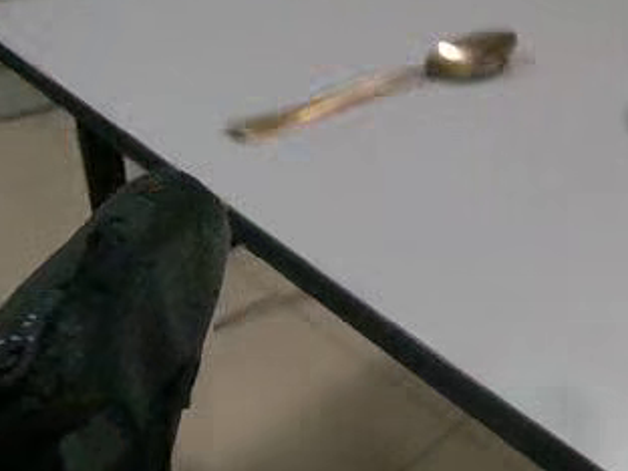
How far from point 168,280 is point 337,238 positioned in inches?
10.62

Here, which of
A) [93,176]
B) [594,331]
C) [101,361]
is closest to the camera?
[101,361]

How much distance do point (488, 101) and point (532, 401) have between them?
22.6 cm

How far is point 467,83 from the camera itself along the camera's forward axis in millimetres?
471

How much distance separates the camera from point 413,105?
1.479ft

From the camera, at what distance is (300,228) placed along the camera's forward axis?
36.1 cm

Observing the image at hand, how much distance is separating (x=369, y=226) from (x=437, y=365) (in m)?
0.088

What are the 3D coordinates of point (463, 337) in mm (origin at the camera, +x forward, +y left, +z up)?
(296, -54, -37)

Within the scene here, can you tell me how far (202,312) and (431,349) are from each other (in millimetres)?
207

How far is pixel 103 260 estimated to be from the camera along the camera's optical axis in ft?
0.255

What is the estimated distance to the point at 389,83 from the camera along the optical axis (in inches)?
18.75

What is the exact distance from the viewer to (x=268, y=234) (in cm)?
36.1

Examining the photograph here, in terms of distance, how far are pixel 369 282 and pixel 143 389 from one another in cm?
25.1

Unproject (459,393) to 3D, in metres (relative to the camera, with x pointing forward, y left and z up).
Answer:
(0.283, -0.050, -0.054)

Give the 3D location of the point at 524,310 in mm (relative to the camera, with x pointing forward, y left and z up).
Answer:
(305, -79, -29)

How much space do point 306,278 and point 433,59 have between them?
19.0 centimetres

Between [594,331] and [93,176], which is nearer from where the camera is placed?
[594,331]

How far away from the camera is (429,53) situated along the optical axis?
47.2 centimetres

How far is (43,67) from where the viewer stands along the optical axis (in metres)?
0.519

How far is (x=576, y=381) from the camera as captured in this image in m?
0.273

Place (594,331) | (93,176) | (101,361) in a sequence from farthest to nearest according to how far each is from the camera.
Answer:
(93,176), (594,331), (101,361)

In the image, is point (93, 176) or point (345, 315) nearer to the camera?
point (345, 315)
